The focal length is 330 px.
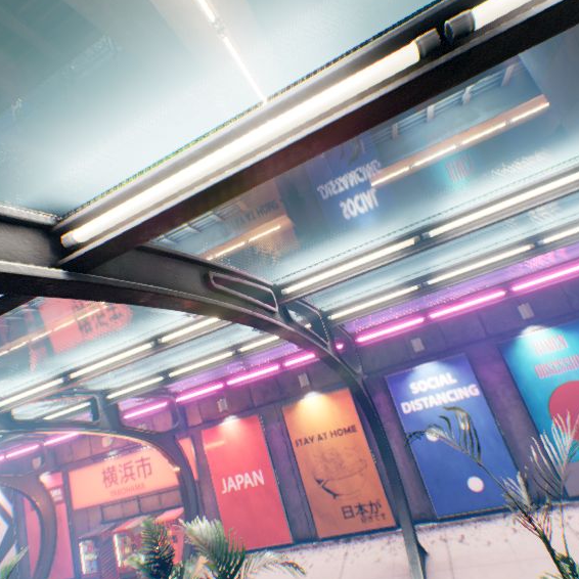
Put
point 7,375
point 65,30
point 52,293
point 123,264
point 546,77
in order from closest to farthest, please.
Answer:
point 52,293 < point 123,264 < point 65,30 < point 546,77 < point 7,375

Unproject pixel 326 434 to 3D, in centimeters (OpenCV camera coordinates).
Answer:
(130, 501, 1148)

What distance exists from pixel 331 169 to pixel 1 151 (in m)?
13.4

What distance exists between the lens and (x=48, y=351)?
31156 millimetres

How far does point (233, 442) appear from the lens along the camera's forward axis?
12605 millimetres

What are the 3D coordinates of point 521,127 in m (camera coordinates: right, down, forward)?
(13.88, -9.73, 19.39)

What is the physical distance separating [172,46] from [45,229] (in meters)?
7.95

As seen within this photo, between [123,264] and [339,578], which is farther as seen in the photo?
[339,578]

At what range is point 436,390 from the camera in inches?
414

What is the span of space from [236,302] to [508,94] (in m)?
18.2

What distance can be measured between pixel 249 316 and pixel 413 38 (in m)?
3.35

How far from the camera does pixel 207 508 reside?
1280 centimetres

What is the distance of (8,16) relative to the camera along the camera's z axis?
7470mm

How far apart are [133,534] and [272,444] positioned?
6307 mm

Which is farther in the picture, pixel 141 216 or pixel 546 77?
pixel 546 77

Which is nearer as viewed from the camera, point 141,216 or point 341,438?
point 141,216

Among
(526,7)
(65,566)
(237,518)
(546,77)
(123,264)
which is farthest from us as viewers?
(65,566)

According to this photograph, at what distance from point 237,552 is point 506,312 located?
31.7 ft

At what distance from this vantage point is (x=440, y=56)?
1428 mm

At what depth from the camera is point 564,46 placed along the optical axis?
9088 mm

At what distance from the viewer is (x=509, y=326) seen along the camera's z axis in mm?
10115

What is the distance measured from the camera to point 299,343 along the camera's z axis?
6236 mm

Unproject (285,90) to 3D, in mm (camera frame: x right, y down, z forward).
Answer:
(-93, -5135, 8322)
